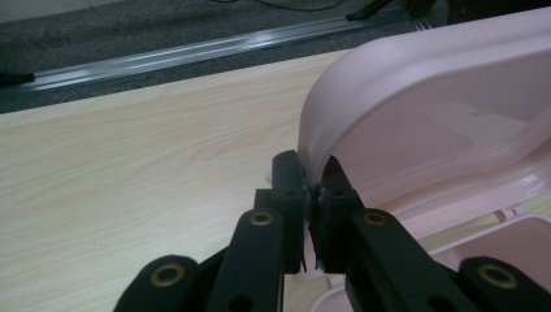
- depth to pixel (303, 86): 392 mm
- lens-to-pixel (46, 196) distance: 302 mm
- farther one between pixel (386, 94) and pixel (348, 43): pixel (348, 43)
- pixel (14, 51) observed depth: 1089 mm
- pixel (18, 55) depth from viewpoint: 1085 mm
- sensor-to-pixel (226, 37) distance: 1216 mm
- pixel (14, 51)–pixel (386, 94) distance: 1505 mm
